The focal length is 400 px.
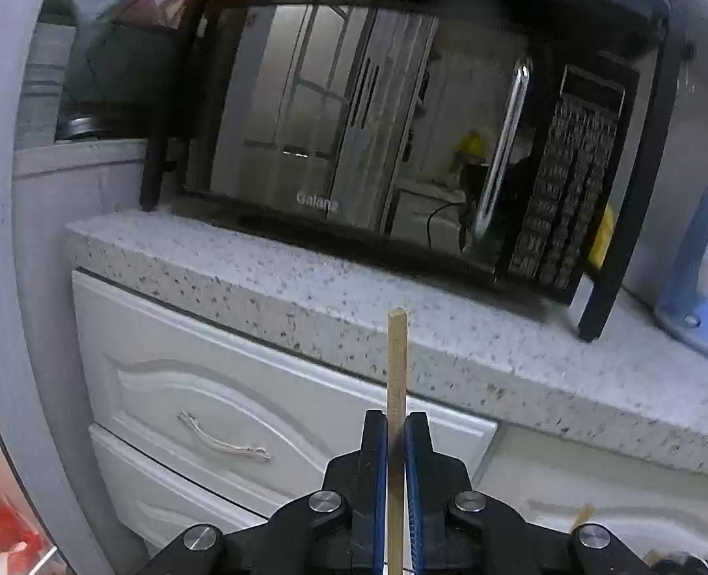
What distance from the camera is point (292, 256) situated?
1.265 ft

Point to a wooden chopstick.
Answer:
(396, 373)

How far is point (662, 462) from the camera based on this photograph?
23.0 cm

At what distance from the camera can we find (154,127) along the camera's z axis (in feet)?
1.363

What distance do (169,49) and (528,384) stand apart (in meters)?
0.628

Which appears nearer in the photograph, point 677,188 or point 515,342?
point 515,342

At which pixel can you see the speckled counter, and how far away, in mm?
(463, 347), 273 mm

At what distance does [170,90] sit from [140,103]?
0.410 ft

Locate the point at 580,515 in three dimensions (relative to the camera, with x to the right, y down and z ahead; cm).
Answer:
(21.1, 21.2, 28.9)

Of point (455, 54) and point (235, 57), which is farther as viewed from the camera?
point (235, 57)

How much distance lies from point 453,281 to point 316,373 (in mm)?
189

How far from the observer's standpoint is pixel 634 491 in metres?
0.263

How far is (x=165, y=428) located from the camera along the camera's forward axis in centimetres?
38.4

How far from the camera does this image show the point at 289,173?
1.264 feet

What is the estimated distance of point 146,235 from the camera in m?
0.373

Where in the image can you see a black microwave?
(418, 133)

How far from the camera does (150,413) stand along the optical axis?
1.262 feet

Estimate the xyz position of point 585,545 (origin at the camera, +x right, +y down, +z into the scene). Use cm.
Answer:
(4.3, 4.8, 5.4)

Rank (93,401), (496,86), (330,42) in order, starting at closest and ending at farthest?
(496,86)
(330,42)
(93,401)

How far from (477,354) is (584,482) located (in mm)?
167
